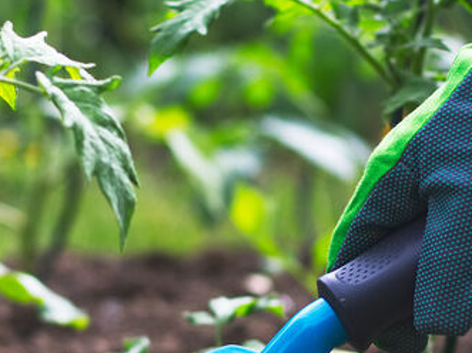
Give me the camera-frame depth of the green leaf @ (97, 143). I'd say 515 mm.
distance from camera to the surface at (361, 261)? Maybe 580 mm.
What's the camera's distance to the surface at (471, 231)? 555 mm, roughly.
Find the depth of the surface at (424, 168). Depth: 566 mm.
